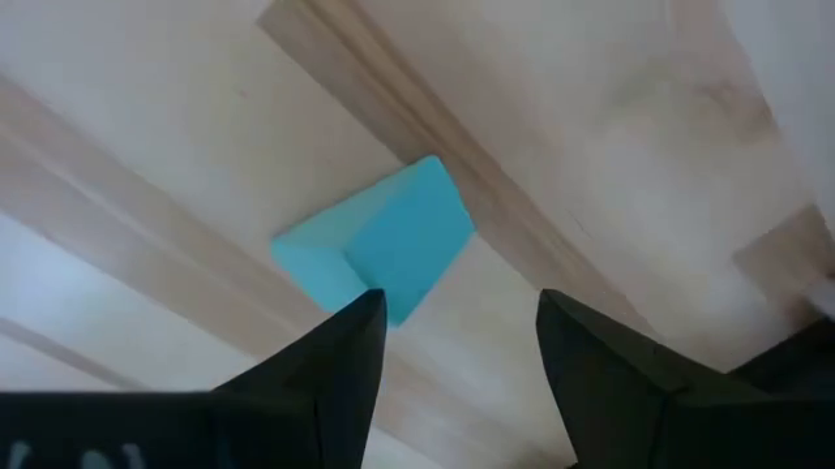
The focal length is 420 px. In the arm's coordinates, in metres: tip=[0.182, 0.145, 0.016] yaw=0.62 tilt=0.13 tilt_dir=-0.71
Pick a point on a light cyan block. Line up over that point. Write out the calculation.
Light cyan block: pixel (379, 241)
Spot straight below the gripper: (455, 261)
Offset right in the picture: about -0.021 m
Offset up in the picture: about 0.017 m
Picture right, in the arm's axes = (cos(yaw), sin(yaw)) = (cos(0.62), sin(0.62)) = (0.814, 0.581)
Picture up, in the arm's axes = (-sin(yaw), cos(yaw)) = (-0.581, 0.814)
Move = offset right * picture right + offset up * picture up = -0.021 * (0.814, 0.581) + 0.017 * (-0.581, 0.814) = (-0.027, 0.002) m
New position = tip + move = (0.182, 0.145) + (-0.027, 0.002) = (0.155, 0.147) m
Distance to move = sqrt((-0.027)^2 + 0.002^2) = 0.027 m
Lined up before moving (within 0.02 m)? 0.027 >= 0.02, so no
